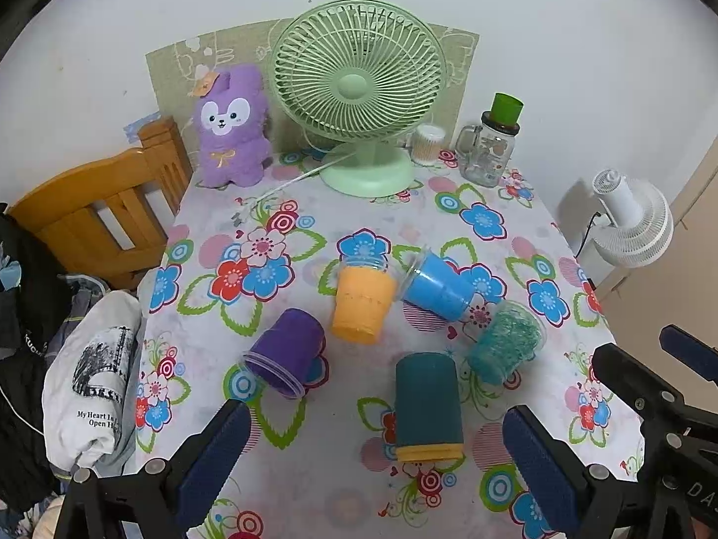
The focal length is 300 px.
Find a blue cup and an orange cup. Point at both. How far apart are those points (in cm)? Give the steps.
Blue cup: pixel (433, 286), depth ~ 33.7 cm
Orange cup: pixel (365, 290), depth ~ 32.0 cm
Gap in the image plane ~ 7.7 cm
Depth gap = 33.7 - 32.0 = 1.7 cm
Total distance = sqrt(gap in the image plane**2 + depth gap**2) = sqrt(7.7**2 + 1.7**2) = 7.9 cm
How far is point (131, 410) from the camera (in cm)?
39.2
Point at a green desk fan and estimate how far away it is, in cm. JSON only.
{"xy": [356, 71], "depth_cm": 25.6}
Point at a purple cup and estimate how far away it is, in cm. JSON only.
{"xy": [282, 355], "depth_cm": 27.6}
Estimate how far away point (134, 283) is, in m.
0.680
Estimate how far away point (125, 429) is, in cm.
36.6
